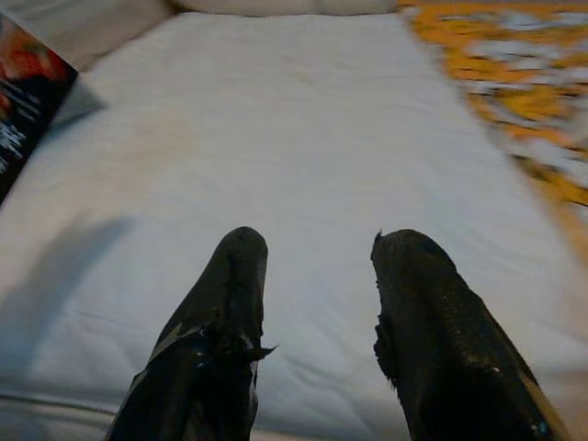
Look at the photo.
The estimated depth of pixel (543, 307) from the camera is 0.30 metres.
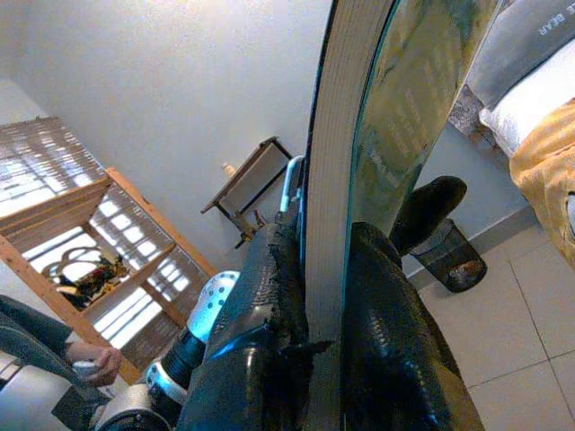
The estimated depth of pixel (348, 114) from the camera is 0.06 metres.
